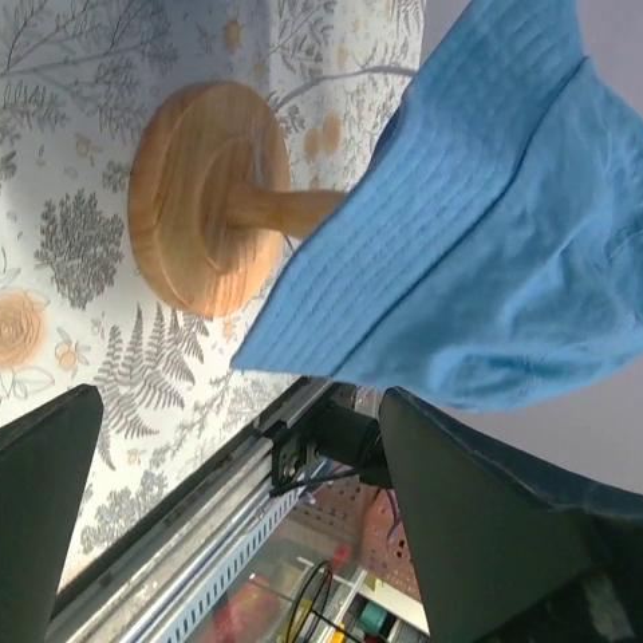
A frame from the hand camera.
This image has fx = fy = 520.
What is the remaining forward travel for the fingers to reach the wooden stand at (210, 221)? 7.1 in
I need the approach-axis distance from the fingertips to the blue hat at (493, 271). 2.4 in
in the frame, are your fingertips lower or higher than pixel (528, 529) higher
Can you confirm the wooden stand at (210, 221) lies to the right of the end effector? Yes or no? no
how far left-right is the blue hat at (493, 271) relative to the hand right 3.8 in
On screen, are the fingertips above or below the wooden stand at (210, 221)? below
